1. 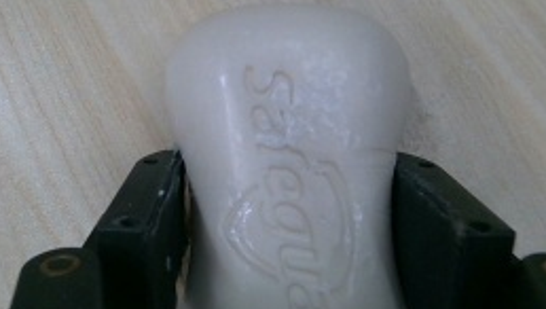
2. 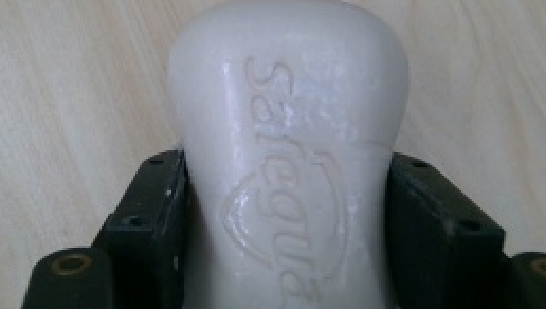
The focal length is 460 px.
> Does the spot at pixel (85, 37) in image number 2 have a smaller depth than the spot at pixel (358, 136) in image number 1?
No
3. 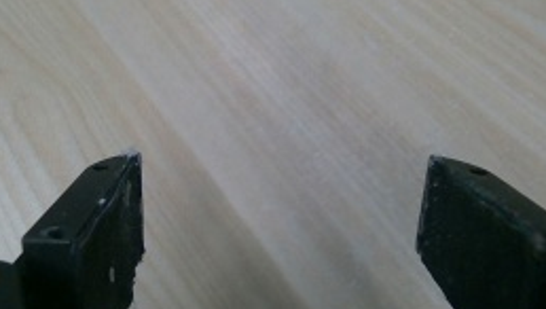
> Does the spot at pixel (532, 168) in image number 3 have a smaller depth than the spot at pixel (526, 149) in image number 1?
No
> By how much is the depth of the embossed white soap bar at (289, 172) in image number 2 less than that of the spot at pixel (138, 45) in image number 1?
44 millimetres
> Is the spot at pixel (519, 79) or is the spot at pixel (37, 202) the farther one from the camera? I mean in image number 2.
The spot at pixel (519, 79)
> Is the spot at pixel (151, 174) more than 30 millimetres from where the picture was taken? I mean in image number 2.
Yes
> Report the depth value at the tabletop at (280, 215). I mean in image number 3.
About 139 millimetres
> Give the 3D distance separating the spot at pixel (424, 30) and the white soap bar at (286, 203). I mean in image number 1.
About 72 millimetres
